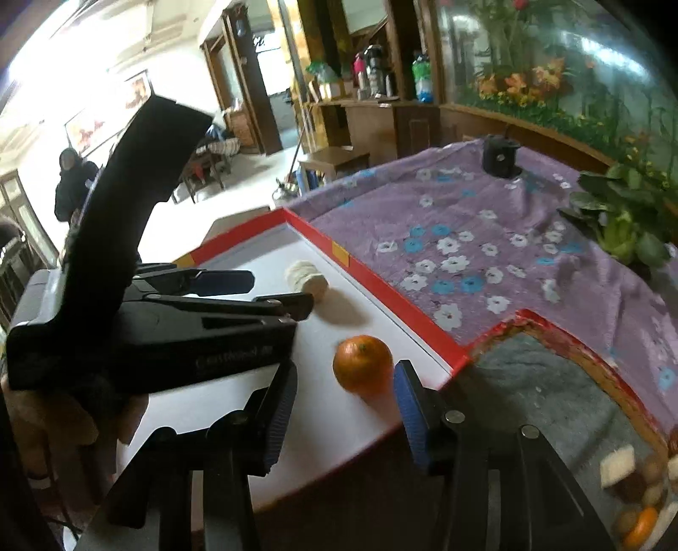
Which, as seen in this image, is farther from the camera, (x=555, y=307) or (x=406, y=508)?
(x=555, y=307)

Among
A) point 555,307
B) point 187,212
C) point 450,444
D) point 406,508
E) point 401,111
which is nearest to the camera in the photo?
point 450,444

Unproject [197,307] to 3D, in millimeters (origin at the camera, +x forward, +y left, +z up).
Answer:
(97, 60, -3)

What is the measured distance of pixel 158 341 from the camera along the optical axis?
6.2 cm

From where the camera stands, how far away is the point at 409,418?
0.09 metres

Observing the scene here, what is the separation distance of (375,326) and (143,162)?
0.17m

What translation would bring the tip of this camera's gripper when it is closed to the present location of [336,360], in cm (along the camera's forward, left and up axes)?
(1.2, 0.4, 0.4)

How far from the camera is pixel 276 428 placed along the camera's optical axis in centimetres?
7.6

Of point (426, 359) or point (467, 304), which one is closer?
point (426, 359)

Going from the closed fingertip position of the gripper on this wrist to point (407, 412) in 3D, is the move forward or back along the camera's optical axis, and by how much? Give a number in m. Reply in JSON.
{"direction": "back", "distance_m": 0.039}

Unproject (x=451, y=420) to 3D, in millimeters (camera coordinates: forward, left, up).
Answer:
(73, -35, -38)

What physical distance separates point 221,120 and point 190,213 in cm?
240.6

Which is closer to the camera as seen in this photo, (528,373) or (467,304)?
(528,373)

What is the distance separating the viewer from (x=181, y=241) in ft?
6.43

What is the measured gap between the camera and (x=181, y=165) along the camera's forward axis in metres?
0.06

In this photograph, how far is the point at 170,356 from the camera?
6.6 centimetres

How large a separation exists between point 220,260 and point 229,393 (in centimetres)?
16.8

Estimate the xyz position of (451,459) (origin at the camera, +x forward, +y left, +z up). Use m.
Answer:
(0.061, -0.032, -0.046)

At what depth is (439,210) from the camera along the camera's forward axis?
0.28 meters

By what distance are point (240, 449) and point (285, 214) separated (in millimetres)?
273

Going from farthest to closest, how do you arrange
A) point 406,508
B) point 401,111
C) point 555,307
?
point 401,111, point 555,307, point 406,508

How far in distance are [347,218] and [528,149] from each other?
1.612 feet

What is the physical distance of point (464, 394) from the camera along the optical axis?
14.1 centimetres

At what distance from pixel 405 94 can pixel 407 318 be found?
152.5cm

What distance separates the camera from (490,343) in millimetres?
157

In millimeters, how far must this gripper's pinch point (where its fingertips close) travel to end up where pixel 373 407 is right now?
33

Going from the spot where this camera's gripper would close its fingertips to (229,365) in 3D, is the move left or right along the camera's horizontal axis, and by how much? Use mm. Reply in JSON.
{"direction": "left", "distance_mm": 41}
